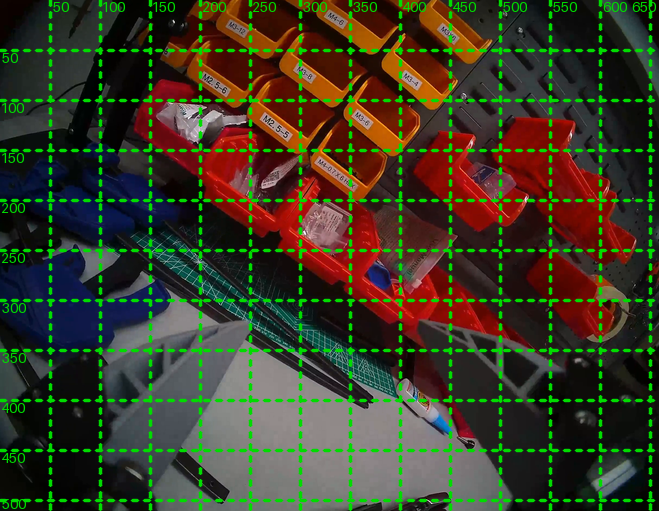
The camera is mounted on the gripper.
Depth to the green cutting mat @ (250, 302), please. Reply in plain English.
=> The camera is 12.2 in from the green cutting mat @ (250, 302).
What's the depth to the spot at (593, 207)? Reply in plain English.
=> I'd say 10.8 in.
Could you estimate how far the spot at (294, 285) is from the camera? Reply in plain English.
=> I'd say 16.9 in.
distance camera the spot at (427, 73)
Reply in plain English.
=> Roughly 13.6 in from the viewpoint.
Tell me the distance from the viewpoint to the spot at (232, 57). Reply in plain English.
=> Around 12.9 in.
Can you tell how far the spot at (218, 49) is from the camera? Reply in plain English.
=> 12.4 in, roughly.
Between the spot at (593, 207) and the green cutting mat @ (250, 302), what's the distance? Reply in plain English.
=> Just about 17.5 in.
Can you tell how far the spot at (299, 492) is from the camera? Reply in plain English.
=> Around 7.7 in.
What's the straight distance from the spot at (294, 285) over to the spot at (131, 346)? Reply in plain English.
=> 10.0 in
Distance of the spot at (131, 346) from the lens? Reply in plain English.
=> The depth is 8.0 in.
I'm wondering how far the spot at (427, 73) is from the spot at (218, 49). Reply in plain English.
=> approx 11.6 in
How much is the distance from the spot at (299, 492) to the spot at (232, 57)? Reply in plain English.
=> roughly 19.9 in
